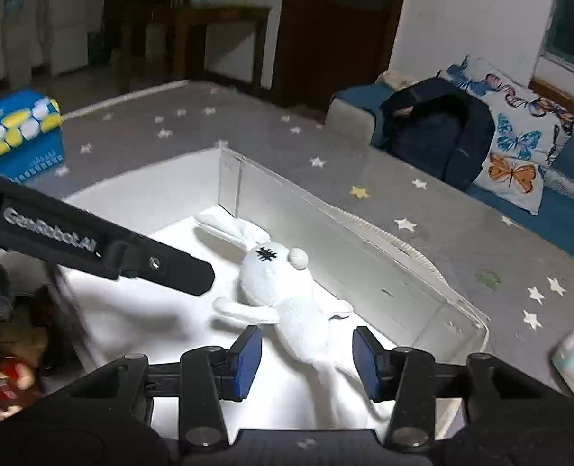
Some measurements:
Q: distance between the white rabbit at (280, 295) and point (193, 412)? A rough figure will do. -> Close to 7in.
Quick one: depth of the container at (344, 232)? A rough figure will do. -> Roughly 10in from the viewpoint.
